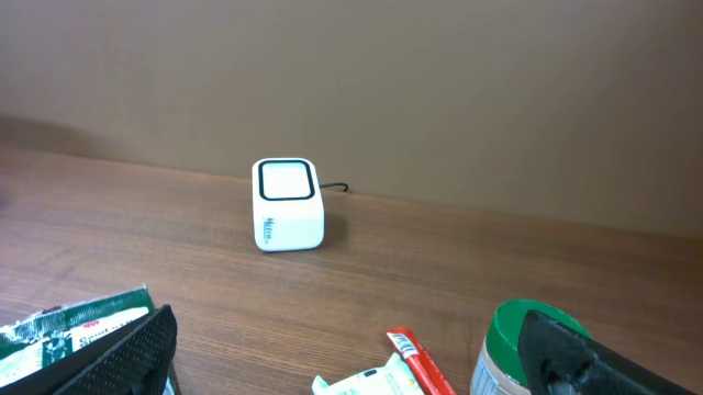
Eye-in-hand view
Up or down in image to aim the jaws at the pale green packet at 59,329: Down
the long red foil stick packet at 421,372 separation from fingertips: 22.0 centimeters
remaining stroke from the gripper tips to the pale green packet at 59,329: 15.4 centimeters
